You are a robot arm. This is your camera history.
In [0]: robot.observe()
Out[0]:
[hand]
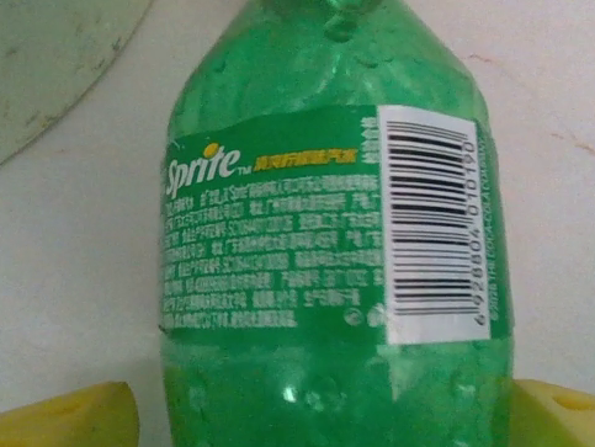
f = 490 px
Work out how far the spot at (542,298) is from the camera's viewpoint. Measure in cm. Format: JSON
{"estimate_cm": 12.9}

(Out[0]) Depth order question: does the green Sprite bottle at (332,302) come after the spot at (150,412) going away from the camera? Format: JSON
{"estimate": false}

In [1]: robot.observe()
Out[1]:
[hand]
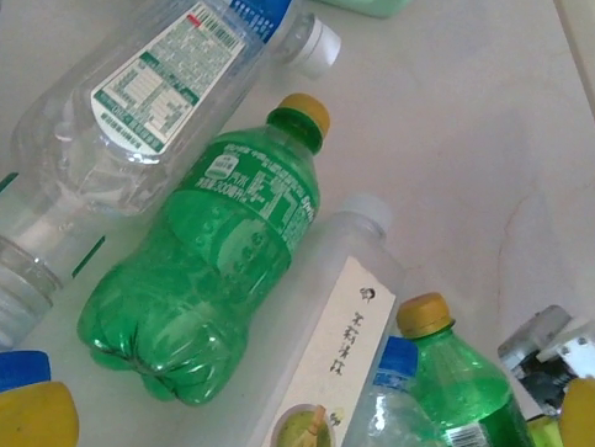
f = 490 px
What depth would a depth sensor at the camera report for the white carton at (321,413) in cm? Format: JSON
{"estimate_cm": 18.8}

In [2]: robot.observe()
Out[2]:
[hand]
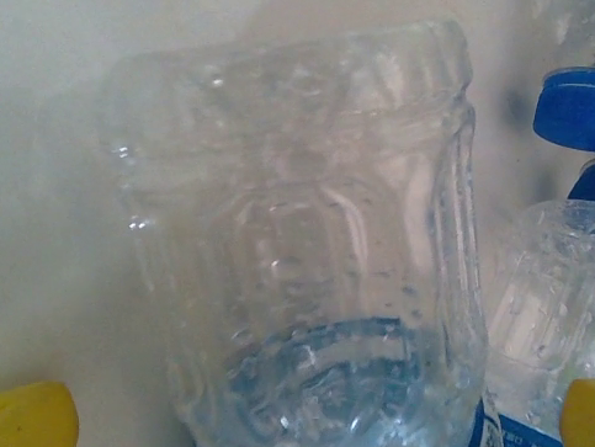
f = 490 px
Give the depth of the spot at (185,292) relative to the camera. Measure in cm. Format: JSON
{"estimate_cm": 11.5}

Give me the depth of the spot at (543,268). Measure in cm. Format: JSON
{"estimate_cm": 17.2}

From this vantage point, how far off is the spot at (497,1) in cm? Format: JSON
{"estimate_cm": 16.5}

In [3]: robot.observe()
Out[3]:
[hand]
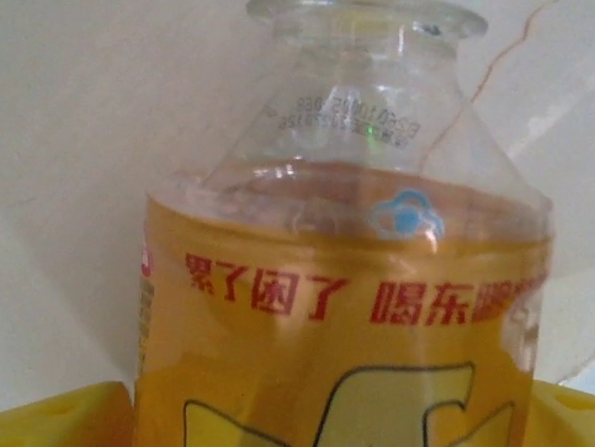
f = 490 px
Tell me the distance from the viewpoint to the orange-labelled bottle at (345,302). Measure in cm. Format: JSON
{"estimate_cm": 6.0}

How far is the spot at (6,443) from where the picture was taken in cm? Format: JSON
{"estimate_cm": 7.2}

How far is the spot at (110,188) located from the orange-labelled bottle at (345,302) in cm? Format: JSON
{"estimate_cm": 6.5}

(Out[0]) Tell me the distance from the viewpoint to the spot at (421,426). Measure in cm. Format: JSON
{"estimate_cm": 6.1}

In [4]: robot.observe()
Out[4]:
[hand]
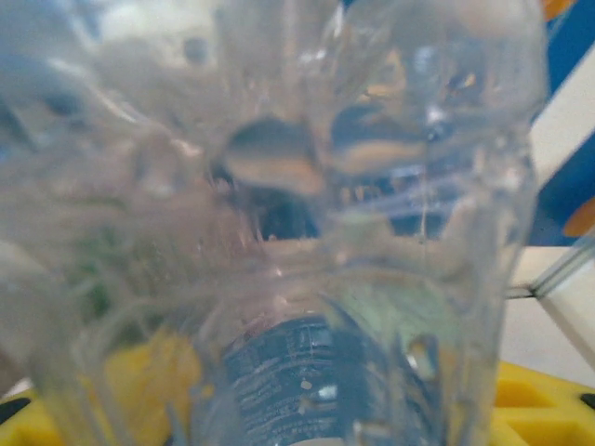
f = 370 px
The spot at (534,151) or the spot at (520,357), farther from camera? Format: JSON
{"estimate": "spot at (520,357)"}

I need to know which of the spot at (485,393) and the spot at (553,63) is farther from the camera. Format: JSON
{"estimate": "spot at (553,63)"}

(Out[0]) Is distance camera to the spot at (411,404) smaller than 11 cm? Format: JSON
{"estimate": true}

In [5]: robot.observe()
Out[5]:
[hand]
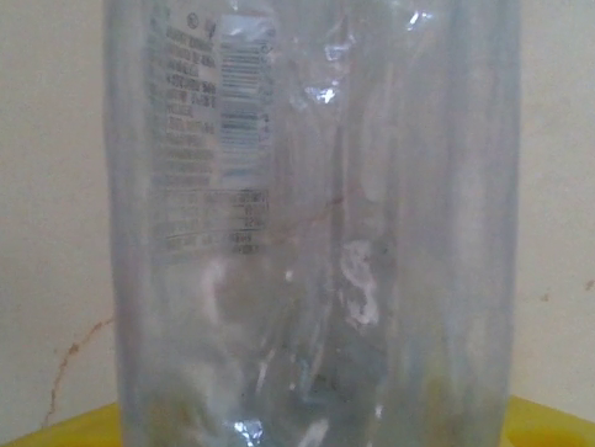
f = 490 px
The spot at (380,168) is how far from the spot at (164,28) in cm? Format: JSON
{"estimate_cm": 5.4}

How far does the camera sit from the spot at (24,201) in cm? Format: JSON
{"estimate_cm": 10.6}

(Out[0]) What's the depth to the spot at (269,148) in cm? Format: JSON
{"estimate_cm": 6.8}

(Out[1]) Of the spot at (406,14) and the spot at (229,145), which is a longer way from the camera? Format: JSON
{"estimate": "spot at (406,14)"}

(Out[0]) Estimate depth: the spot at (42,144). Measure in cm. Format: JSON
{"estimate_cm": 11.6}

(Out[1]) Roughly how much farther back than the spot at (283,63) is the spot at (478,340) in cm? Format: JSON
{"estimate_cm": 6.9}

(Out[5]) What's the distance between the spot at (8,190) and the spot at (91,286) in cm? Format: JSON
{"estimate_cm": 2.8}

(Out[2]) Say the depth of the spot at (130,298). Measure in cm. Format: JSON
{"estimate_cm": 10.8}

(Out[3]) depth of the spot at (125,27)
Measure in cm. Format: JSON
{"estimate_cm": 9.5}

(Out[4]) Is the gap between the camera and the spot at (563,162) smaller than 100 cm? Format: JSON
{"estimate": true}

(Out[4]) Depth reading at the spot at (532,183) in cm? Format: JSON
{"estimate_cm": 58.6}

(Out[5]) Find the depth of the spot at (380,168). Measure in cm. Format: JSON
{"estimate_cm": 9.6}

